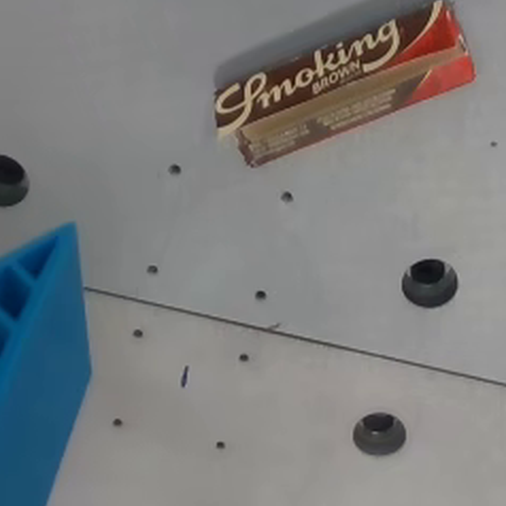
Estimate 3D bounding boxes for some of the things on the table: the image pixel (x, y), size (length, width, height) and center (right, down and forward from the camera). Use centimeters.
1. brown rolling paper pack: [422, 54], [7.4, 2.6, 2.3], [2.7, -4.9, 37.5] cm

